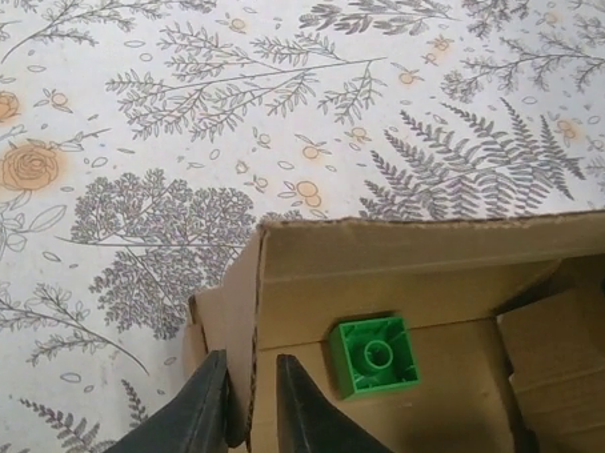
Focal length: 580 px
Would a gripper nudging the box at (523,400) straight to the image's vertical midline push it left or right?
left
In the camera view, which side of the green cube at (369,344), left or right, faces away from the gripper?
right
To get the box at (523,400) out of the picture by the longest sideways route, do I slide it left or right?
left
